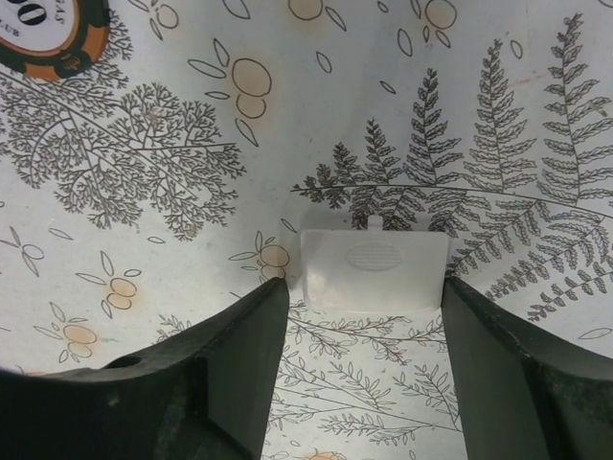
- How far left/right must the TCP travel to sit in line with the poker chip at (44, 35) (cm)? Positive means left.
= 8.2
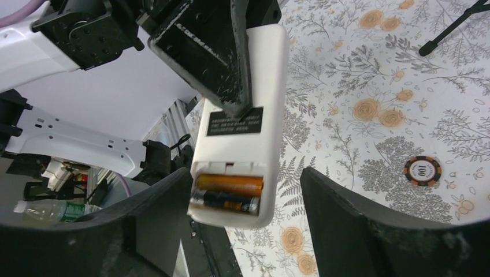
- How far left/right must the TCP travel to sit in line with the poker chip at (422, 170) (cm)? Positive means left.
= -22.5
